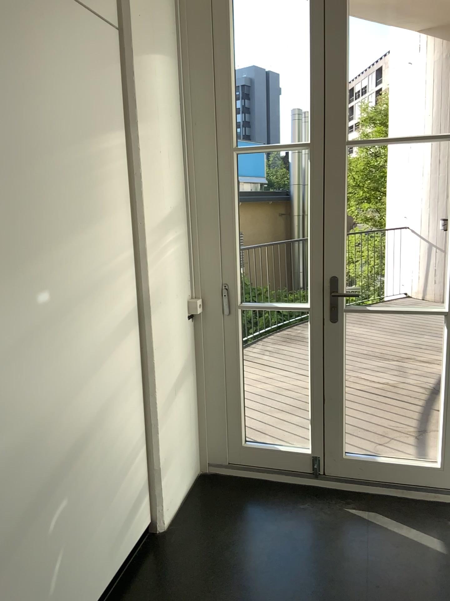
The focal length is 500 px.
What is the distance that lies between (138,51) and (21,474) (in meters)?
1.62

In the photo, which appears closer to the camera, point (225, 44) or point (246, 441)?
point (225, 44)

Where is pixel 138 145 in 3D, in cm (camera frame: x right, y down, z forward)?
(-35, -62, 202)

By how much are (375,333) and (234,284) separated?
75 cm

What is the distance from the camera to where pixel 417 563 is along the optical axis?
2039 mm

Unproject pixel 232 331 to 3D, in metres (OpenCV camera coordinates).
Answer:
(0.03, 0.17, 2.64)

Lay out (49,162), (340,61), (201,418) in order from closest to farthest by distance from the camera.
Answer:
(49,162) → (340,61) → (201,418)

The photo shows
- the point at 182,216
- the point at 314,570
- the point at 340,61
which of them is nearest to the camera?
the point at 314,570

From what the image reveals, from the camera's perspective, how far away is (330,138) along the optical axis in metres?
2.32

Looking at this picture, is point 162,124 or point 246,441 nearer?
point 162,124

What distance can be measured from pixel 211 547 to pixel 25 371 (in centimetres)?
127

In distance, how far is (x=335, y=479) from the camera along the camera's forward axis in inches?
103

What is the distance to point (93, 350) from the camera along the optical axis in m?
1.78

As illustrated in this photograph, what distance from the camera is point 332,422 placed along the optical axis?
101 inches

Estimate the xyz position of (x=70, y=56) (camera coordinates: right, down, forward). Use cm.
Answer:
(-50, -78, 161)

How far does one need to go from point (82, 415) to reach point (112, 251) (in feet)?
2.01

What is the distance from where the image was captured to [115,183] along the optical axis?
190cm

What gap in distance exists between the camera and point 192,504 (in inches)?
99.8

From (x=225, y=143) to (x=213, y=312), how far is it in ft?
2.81

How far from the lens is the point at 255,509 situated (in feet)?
8.06

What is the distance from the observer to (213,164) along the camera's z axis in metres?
2.48

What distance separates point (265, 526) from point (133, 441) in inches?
29.7

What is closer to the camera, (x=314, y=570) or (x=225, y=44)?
(x=314, y=570)
